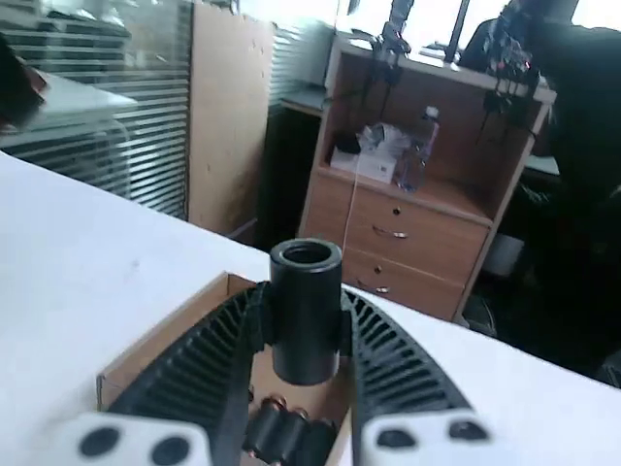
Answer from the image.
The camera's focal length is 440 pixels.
Say whether point (335,290) sits closer to the lens than point (424,301) does. Yes or no? yes
Say whether point (98,338) sits closer to the lens than point (340,326) does. Yes or no? no
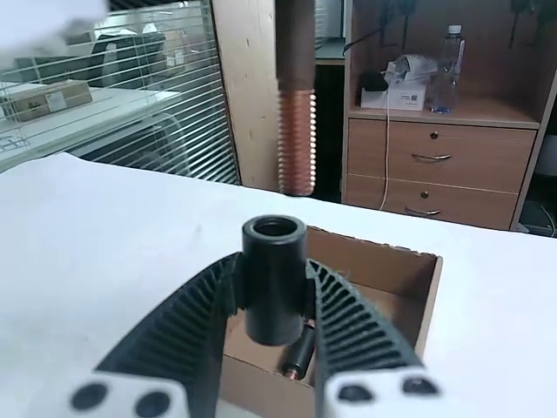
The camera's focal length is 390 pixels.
Say whether point (78,185) sits closer to the lens than point (513,352) does. Yes or no? no
Say whether point (326,121) sits closer to the lens than point (58,252) does. Yes or no? no
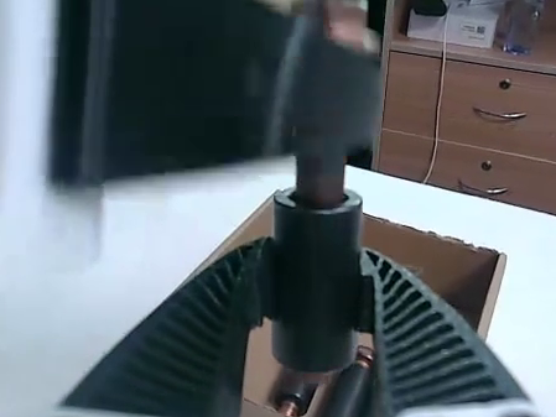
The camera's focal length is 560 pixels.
Say whether point (422,110) sits closer to the lens than point (165,219) does. Yes or no? no
Say whether point (263,303) sits closer to the lens than point (405,240) does. Yes or no? yes
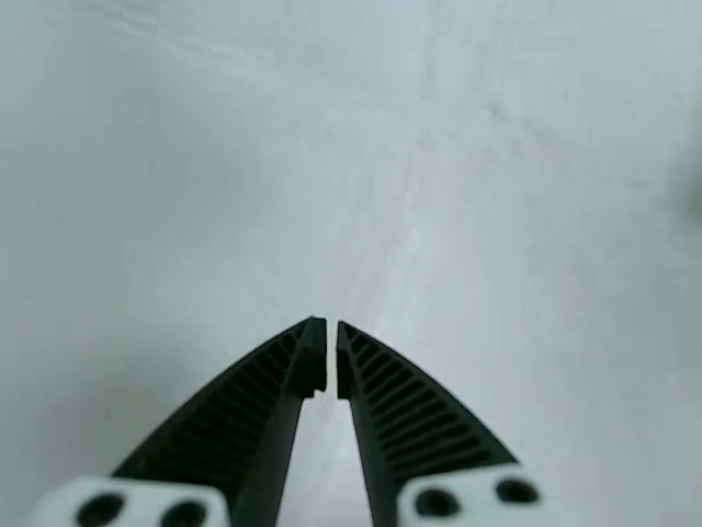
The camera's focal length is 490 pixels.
Say whether point (566,402) sits closer to the lens than point (461,464) does. Yes or no? no
Say whether point (210,63) sits closer to the lens than point (217,421) does. Yes or no? no
